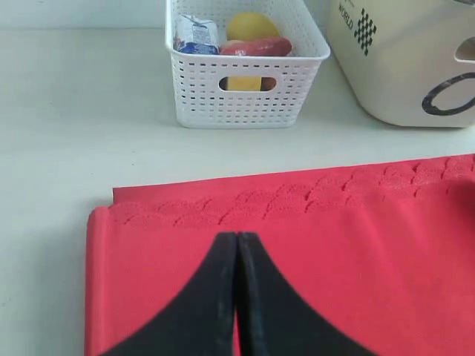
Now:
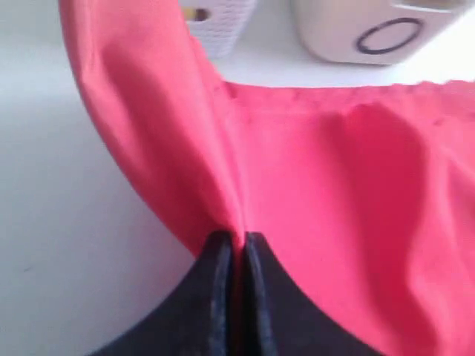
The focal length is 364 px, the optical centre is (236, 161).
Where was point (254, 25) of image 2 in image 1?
[315, 101]
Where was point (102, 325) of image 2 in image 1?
out of view
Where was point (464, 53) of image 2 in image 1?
out of view
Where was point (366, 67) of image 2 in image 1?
[437, 131]
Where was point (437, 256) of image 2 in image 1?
out of view
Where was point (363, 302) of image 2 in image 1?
out of view
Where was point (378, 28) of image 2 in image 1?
[445, 86]
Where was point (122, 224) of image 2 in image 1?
hidden
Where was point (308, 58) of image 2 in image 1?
[374, 125]
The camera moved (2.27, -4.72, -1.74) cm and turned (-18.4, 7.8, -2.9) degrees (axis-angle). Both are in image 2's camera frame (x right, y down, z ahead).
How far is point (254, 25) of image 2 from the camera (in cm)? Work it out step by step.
In image 1: (315, 101)
Lens distortion: small
Without the rotation = (315, 101) rotated by (18.4, -7.8, 2.9) degrees = (276, -24)
Shift in y = -24 - 25 = -49 px
Pixels from centre = -24 - 161 = -185 px
Depth = (focal length * move down - pixels from centre * move ahead) / shift = (364 * (-4.72) - (-185) * (-1.74)) / (-49) = (-1718.08 - 321.9) / (-49) = -2039.98 / (-49) = 41.6 cm
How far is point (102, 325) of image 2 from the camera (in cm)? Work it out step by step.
In image 1: out of view, so can't triangulate
Depth: about 25.7 cm
